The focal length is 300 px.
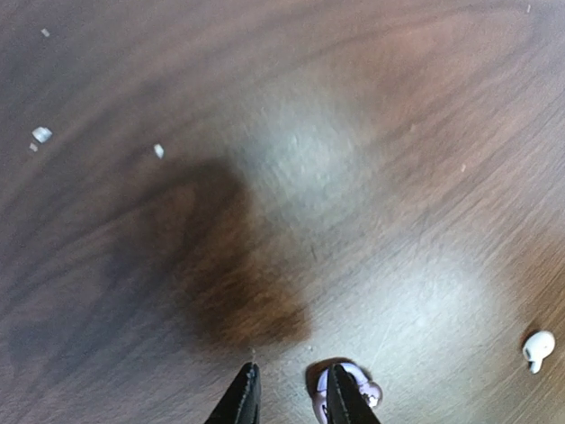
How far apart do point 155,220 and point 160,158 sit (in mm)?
21

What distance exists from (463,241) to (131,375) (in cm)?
15.1

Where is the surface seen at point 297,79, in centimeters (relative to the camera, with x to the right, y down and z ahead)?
(0.5, -4.7, 10.1)

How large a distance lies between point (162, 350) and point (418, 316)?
10.5 centimetres

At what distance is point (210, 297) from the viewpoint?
0.341ft

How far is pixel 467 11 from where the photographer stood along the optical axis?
0.345 feet

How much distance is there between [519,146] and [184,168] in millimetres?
148

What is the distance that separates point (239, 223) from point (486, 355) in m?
0.138

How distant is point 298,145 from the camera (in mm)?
103

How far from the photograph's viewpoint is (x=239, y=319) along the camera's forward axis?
0.346ft

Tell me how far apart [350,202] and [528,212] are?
9.7cm

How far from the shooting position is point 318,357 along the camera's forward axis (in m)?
0.109

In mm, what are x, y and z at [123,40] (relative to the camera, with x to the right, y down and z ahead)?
(-62, -67, 94)

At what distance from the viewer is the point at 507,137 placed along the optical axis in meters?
0.111

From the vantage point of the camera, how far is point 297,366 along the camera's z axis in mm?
109

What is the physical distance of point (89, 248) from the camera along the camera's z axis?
0.323 feet

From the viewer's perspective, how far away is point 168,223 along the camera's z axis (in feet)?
0.331

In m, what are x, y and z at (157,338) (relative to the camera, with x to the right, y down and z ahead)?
(-0.048, 0.048, 0.103)
